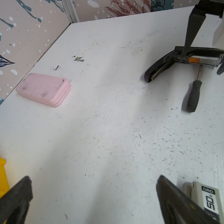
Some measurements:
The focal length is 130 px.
What's the distance between the spot at pixel (223,134) and the opened black stapler located at (161,67)? No need to be exact. Reply in plain English. Around 17 cm.
Based on this photo, what's the distance between the spot at pixel (207,144) and the screwdriver located at (193,95)? No need to be exact. Reply in plain English. About 9 cm apart.
At what distance from the camera does the opened black stapler located at (161,67) appear? No need to be exact. Reply in plain English. I'd say 33 cm.
Who's closer to the camera, the spot at pixel (202,136) or the spot at pixel (171,204)? Reply in plain English. It's the spot at pixel (171,204).
Estimate the true distance between the spot at pixel (202,136) and the spot at pixel (158,115). No need to be exact. Reply in plain English. That's roughly 8 cm.
What distance separates the screwdriver located at (193,95) from the camera? No need to be exact. Reply in plain English. Close to 27 cm.
please estimate depth for the spot at pixel (207,144)
No need to be exact. Reply in plain English. Depth: 24 cm.
